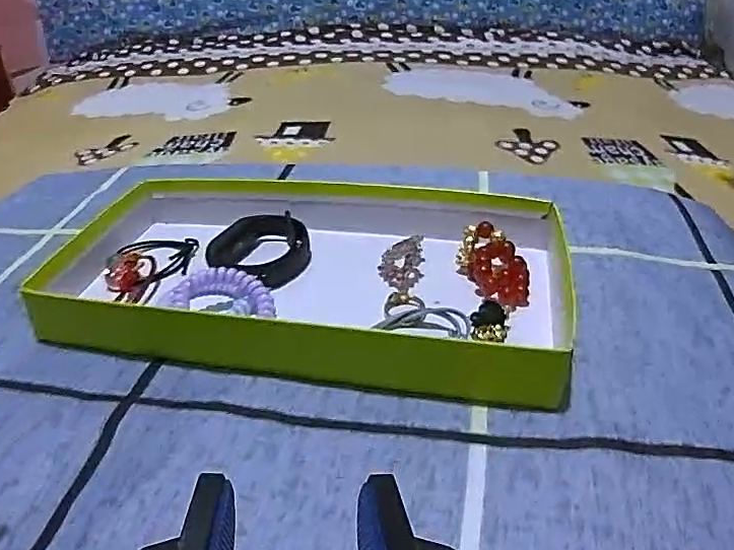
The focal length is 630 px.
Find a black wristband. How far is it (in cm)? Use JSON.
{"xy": [247, 231], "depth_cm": 38.3}
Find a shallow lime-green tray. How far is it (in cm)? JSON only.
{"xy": [343, 355], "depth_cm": 27.0}
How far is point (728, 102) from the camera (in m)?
0.89
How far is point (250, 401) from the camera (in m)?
0.28
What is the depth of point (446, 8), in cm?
127.0
